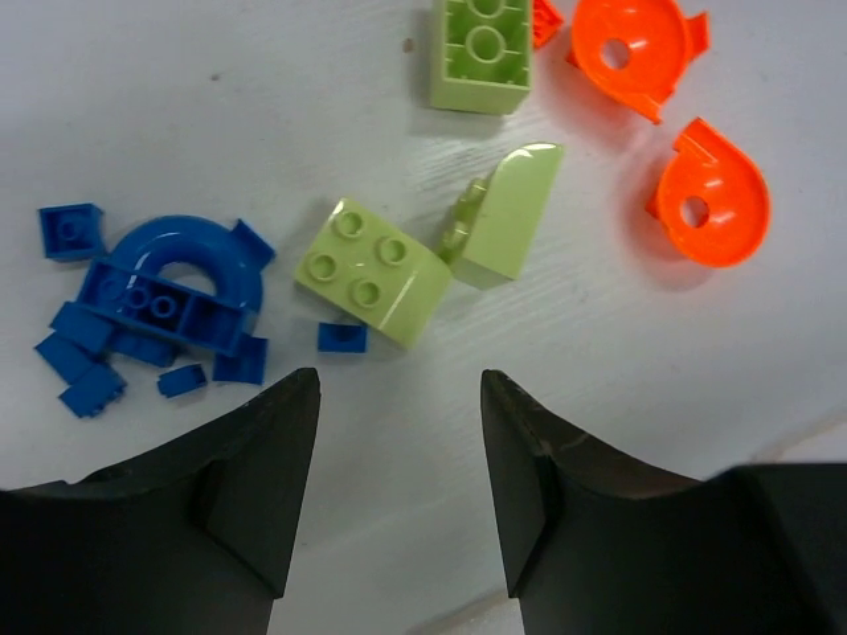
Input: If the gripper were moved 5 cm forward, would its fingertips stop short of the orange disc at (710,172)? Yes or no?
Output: yes
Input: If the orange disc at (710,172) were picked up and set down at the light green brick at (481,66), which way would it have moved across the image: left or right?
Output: left
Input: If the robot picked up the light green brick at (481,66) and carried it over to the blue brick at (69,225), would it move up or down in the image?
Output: down
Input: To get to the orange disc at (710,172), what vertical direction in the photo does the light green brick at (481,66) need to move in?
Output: down
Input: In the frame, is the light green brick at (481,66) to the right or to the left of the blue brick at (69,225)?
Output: right
